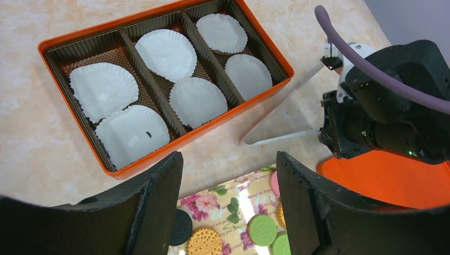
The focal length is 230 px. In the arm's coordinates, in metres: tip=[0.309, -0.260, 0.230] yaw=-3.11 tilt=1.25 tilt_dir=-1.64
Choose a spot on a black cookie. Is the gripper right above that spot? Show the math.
Black cookie: pixel (182, 230)
Going straight down, the gripper lands at: (190, 189)
Offset right in the picture ≈ -0.009 m
Offset up in the picture ≈ -0.055 m
Picture right, in the arm's axes = (cos(yaw), sin(yaw)) = (cos(-3.11), sin(-3.11)) = (-1.000, -0.032)
Picture up, in the arm's axes = (-sin(yaw), cos(yaw)) = (0.032, -1.000)
Move = offset right × picture right + offset up × picture up = -0.009 × (-1.000, -0.032) + (-0.055) × (0.032, -1.000) = (0.007, 0.055) m
Target = tip + move = (0.309, -0.260) + (0.007, 0.055) = (0.316, -0.205) m
Distance to move = √(0.007² + 0.055²) = 0.055 m
Lined up (within 0.02 m)? 0.055 ≥ 0.02, so no
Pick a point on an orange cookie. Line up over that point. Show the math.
Orange cookie: pixel (205, 241)
Going straight down, the gripper lands at: (190, 189)
Offset right in the picture ≈ 0.024 m
Offset up in the picture ≈ -0.069 m
Picture right, in the arm's axes = (cos(yaw), sin(yaw)) = (cos(-3.11), sin(-3.11)) = (-1.000, -0.032)
Picture up, in the arm's axes = (-sin(yaw), cos(yaw)) = (0.032, -1.000)
Move = offset right × picture right + offset up × picture up = 0.024 × (-1.000, -0.032) + (-0.069) × (0.032, -1.000) = (-0.026, 0.068) m
Target = tip + move = (0.309, -0.260) + (-0.026, 0.068) = (0.283, -0.192) m
Distance to move = √((-0.026)² + 0.068²) = 0.073 m
Lined up before the move (within 0.02 m)? 0.073 ≥ 0.02, so no
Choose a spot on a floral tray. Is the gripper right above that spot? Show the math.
Floral tray: pixel (221, 208)
Going straight down, the gripper lands at: (190, 189)
Offset right in the picture ≈ 0.047 m
Offset up in the picture ≈ -0.026 m
Picture right, in the arm's axes = (cos(yaw), sin(yaw)) = (cos(-3.11), sin(-3.11)) = (-1.000, -0.032)
Picture up, in the arm's axes = (-sin(yaw), cos(yaw)) = (0.032, -1.000)
Move = offset right × picture right + offset up × picture up = 0.047 × (-1.000, -0.032) + (-0.026) × (0.032, -1.000) = (-0.048, 0.024) m
Target = tip + move = (0.309, -0.260) + (-0.048, 0.024) = (0.261, -0.236) m
Distance to move = √((-0.048)² + 0.024²) = 0.054 m
Lined up (within 0.02 m)? 0.054 ≥ 0.02, so no
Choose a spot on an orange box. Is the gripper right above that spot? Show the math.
Orange box: pixel (100, 43)
Going straight down, the gripper lands at: (190, 189)
Offset right in the picture ≈ -0.152 m
Offset up in the picture ≈ 0.207 m
Picture right, in the arm's axes = (cos(yaw), sin(yaw)) = (cos(-3.11), sin(-3.11)) = (-1.000, -0.032)
Picture up, in the arm's axes = (-sin(yaw), cos(yaw)) = (0.032, -1.000)
Move = offset right × picture right + offset up × picture up = -0.152 × (-1.000, -0.032) + 0.207 × (0.032, -1.000) = (0.159, -0.202) m
Target = tip + move = (0.309, -0.260) + (0.159, -0.202) = (0.468, -0.462) m
Distance to move = √(0.159² + (-0.202)²) = 0.257 m
Lined up (within 0.02 m)? 0.257 ≥ 0.02, so no
